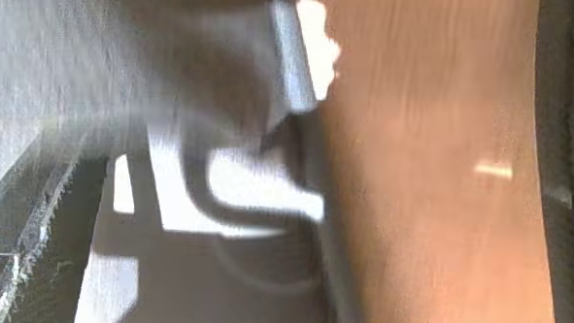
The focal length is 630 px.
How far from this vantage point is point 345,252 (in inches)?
5.96

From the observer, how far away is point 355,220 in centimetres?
14.9

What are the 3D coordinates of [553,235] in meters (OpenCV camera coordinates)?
(0.062, 0.017, 0.143)

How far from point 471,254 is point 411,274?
1.5cm

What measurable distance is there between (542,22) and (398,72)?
3.2 centimetres

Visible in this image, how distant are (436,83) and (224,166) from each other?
50mm

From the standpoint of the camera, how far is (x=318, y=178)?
0.477 ft

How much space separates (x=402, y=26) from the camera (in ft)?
0.441

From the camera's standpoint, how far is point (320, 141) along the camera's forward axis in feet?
0.468

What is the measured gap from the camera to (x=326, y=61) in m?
0.137

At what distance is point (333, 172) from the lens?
0.145m

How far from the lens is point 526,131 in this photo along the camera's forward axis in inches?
5.47

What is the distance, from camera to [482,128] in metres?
0.140

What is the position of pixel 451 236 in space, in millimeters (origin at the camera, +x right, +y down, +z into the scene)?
(39, 18, 148)

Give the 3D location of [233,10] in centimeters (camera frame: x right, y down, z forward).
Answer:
(-1.1, -3.0, 12.4)

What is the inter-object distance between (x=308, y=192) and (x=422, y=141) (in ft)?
0.094
